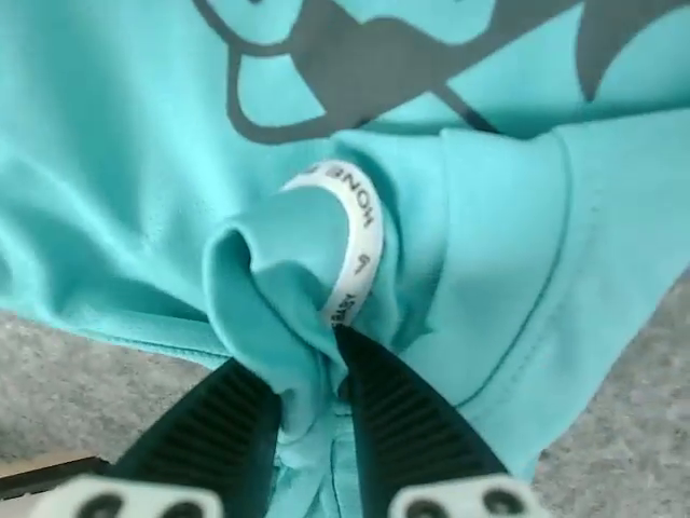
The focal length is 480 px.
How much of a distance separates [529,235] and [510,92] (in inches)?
1.22

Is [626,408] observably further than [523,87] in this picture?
Yes

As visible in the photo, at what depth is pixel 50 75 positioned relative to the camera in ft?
0.345

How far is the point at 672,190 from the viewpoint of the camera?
0.101 metres

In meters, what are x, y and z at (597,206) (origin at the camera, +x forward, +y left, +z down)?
(0.104, -0.051, -0.011)

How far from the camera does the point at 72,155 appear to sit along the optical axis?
0.114m

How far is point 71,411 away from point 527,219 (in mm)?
152

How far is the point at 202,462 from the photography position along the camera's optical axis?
8.3 centimetres

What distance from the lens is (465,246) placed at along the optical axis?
0.112m

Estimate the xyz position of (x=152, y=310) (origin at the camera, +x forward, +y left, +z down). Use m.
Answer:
(0.130, 0.054, 0.014)

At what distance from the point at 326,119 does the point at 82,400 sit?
0.121 meters

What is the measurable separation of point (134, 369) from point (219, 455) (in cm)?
7.5

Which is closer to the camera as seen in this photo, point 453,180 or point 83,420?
point 453,180

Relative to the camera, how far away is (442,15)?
93 mm

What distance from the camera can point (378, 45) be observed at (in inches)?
3.84

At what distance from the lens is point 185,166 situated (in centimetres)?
11.5

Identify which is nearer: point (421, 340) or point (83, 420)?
point (421, 340)

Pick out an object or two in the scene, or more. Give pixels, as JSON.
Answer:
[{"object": "white label", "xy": [361, 242]}]
